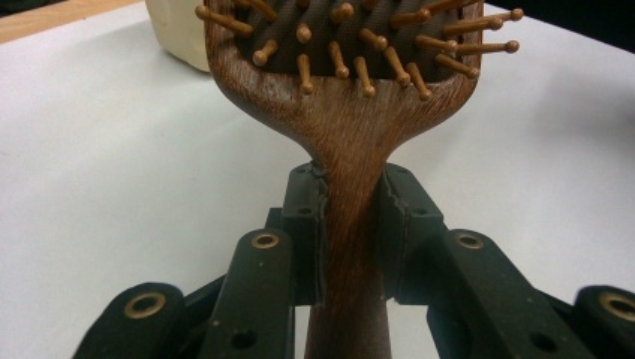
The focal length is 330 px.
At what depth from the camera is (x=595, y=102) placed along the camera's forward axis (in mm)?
323

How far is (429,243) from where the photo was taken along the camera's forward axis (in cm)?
7.5

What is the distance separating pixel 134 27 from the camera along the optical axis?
0.320m

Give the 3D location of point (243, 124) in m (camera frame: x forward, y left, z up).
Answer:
(0.246, 0.056, 0.042)

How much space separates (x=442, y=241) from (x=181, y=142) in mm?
203

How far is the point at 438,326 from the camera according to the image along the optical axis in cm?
7.1

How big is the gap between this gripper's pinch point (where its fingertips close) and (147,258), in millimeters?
120

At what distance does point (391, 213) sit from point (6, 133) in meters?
0.267

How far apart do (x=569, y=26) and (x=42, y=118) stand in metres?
0.627

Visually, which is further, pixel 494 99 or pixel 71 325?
pixel 494 99

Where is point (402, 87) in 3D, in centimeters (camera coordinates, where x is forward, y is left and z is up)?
(8.5, -2.2, 2.4)

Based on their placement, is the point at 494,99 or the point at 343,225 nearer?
the point at 343,225

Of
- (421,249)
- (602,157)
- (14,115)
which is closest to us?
(421,249)

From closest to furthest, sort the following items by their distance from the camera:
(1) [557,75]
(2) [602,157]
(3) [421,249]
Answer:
(3) [421,249]
(2) [602,157]
(1) [557,75]

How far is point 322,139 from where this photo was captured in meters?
0.088

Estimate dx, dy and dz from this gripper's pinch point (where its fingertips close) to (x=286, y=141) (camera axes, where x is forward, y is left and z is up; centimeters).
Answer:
(12.6, 3.2, 3.6)

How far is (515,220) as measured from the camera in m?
0.214

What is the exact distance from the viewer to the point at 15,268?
6.34 inches

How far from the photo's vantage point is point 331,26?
8.4 centimetres

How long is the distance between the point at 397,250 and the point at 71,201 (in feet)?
0.650

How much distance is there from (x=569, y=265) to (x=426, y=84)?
0.602 feet

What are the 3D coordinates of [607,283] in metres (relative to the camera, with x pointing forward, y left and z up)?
(0.192, -0.172, -0.062)

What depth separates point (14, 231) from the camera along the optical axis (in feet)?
0.568

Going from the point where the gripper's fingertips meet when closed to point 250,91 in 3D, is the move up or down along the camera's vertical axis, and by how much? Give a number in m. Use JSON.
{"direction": "up", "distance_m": 0.031}

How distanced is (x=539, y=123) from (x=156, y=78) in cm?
33.7

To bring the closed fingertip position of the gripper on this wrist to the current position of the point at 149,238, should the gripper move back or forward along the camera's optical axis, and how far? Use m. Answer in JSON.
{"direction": "forward", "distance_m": 0.066}

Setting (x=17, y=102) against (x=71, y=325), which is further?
(x=17, y=102)
